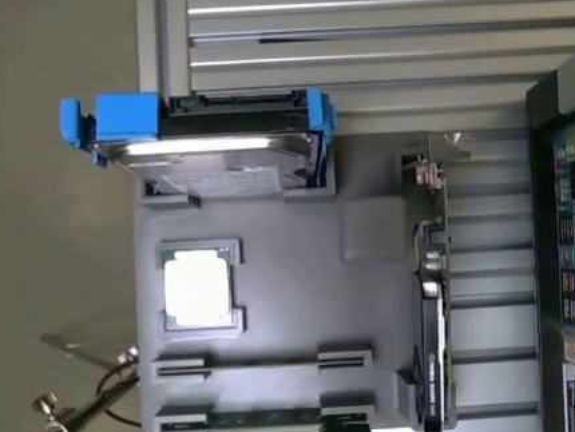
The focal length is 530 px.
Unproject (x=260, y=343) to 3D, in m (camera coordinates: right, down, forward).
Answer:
(-0.019, 0.089, 0.363)

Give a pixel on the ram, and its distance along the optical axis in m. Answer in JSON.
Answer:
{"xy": [265, 419], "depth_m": 0.348}

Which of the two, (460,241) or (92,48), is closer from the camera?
(460,241)

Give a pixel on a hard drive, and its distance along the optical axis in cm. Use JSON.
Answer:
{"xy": [219, 141], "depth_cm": 22.8}

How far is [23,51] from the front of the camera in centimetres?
131.1

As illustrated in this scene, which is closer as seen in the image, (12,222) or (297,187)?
(297,187)

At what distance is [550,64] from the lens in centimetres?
38.3

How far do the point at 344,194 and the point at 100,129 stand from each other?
0.191 m

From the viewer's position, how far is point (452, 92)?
38.5 cm

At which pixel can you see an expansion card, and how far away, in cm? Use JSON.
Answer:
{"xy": [432, 302], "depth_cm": 28.8}

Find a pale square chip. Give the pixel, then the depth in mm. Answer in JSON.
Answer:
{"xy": [199, 289], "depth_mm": 354}

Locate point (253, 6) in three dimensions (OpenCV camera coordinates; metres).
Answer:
(-0.025, -0.155, 0.397)

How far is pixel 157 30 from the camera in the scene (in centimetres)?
39.5

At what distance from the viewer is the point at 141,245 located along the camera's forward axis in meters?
0.371

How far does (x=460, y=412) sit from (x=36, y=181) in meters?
1.184

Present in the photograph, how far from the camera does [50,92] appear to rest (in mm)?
1297

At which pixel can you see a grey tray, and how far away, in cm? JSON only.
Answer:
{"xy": [278, 238], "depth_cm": 37.0}

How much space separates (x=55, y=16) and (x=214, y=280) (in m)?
1.210

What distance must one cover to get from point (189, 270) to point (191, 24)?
0.597 feet

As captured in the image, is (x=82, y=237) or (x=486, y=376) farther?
(x=82, y=237)

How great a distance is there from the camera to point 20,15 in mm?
1320

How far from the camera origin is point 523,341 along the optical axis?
36.5 cm
